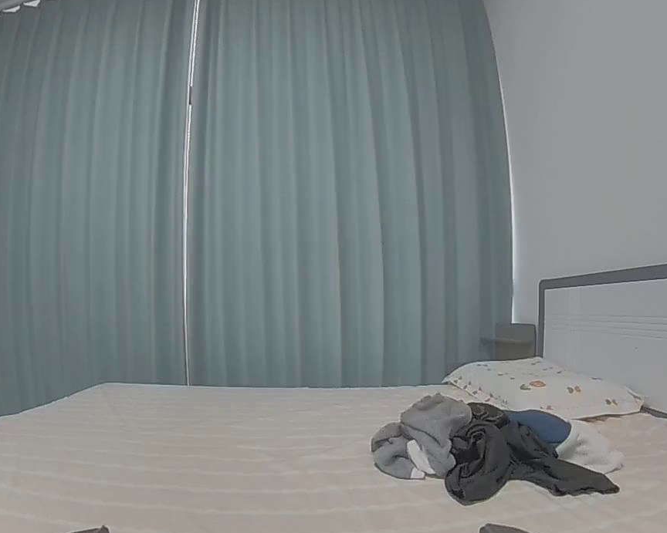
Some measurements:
est. distance the point at [231, 247] to the point at [310, 222] (metres): 0.41
real distance the point at [522, 356] to the point at [144, 335] (metres): 1.85
depth at the point at [231, 247] (metres): 1.96
distance from camera to the point at [144, 335] (metres): 1.87
